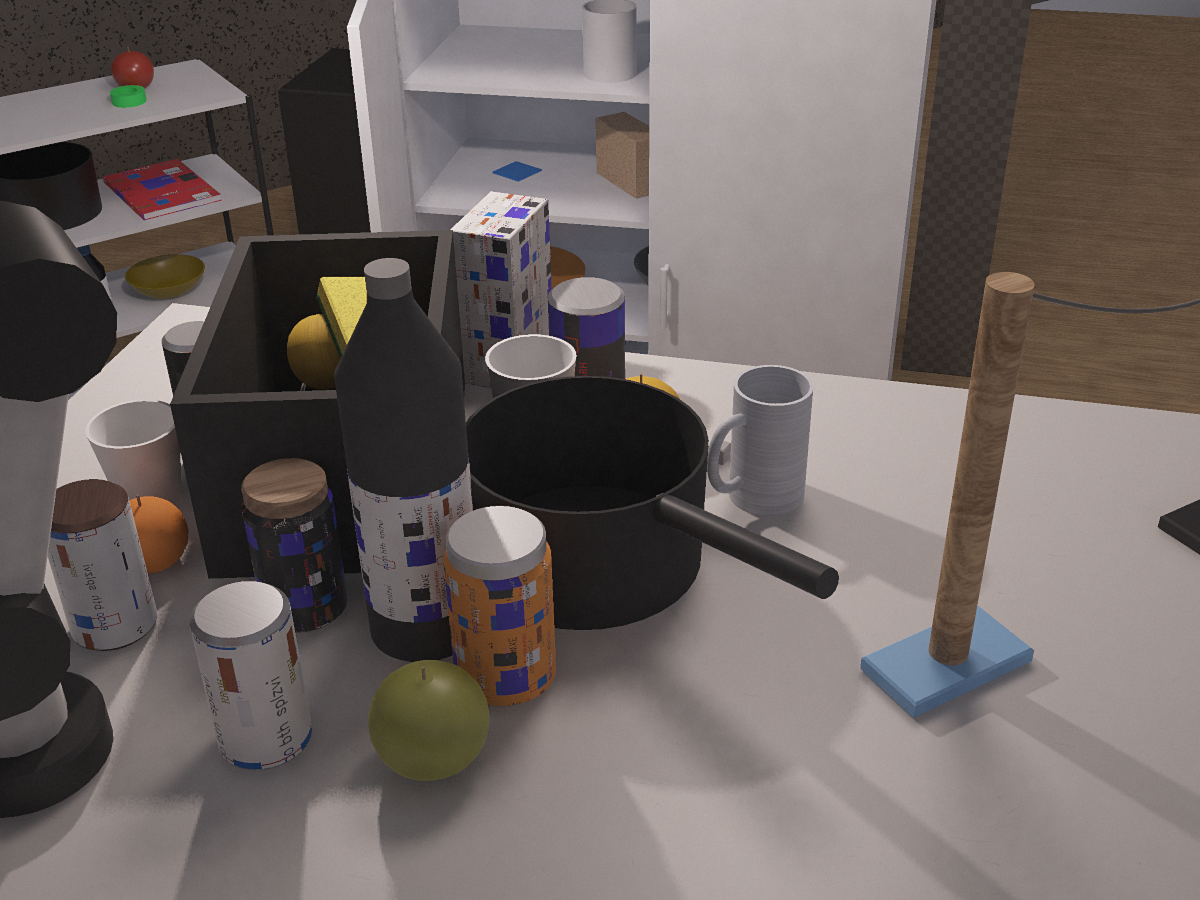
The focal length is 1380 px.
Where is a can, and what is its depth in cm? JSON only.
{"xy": [590, 324], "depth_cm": 129.7}
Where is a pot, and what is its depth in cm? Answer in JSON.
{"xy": [614, 467], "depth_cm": 122.2}
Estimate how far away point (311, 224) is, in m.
2.89
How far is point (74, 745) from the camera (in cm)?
93.7
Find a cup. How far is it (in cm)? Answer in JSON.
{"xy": [142, 460], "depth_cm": 118.0}
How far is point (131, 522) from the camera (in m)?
1.04
